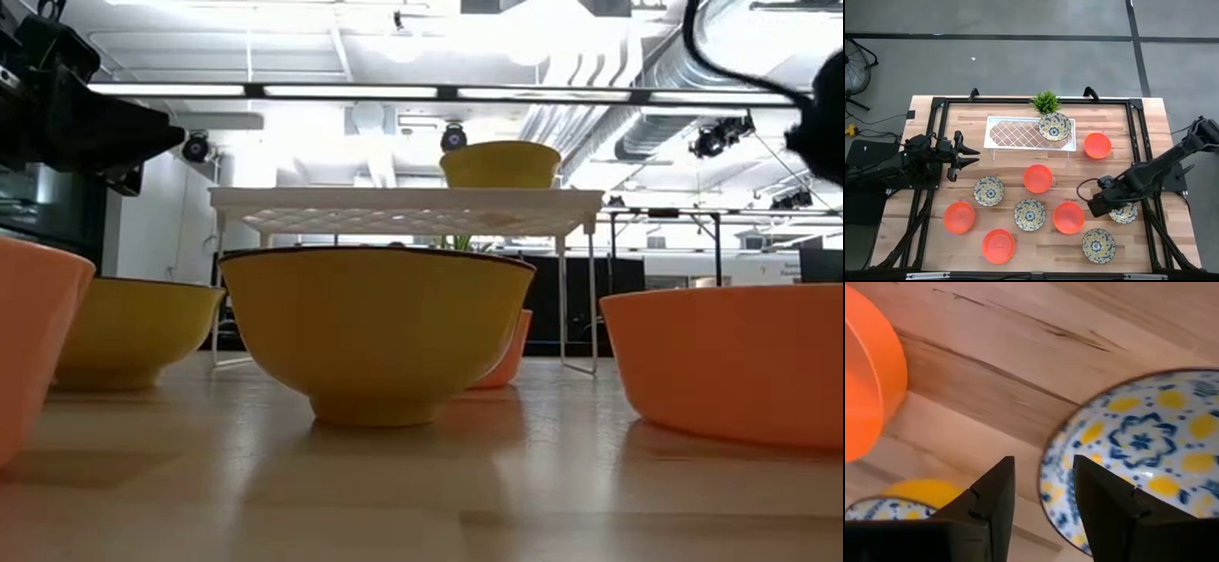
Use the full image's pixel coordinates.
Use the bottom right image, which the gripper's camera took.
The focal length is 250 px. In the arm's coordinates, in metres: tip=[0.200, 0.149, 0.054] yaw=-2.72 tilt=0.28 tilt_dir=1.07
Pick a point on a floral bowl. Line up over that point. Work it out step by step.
Floral bowl: at (1158, 446)
Where the gripper would land: (1062, 400)
Gap right in the image ≈ 0.064 m
Gap up in the image ≈ -0.023 m
Image right, in the arm's axes = (cos(yaw), sin(yaw)) = (cos(-2.72), sin(-2.72)) = (-0.912, -0.409)
Image up, in the arm's axes = (-sin(yaw), cos(yaw)) = (0.409, -0.912)
Move = gap right × image right + gap up × image up = 0.064 × (-0.912, -0.409) + (-0.023) × (0.409, -0.912) = (-0.068, -0.005) m
Goal = tip + move = (0.200, 0.149) + (-0.068, -0.005) = (0.132, 0.144) m
Length of the move = √((-0.068)² + (-0.005)²) = 0.068 m
Lined up already (within 0.02 m)? 0.068 ≥ 0.02, so no
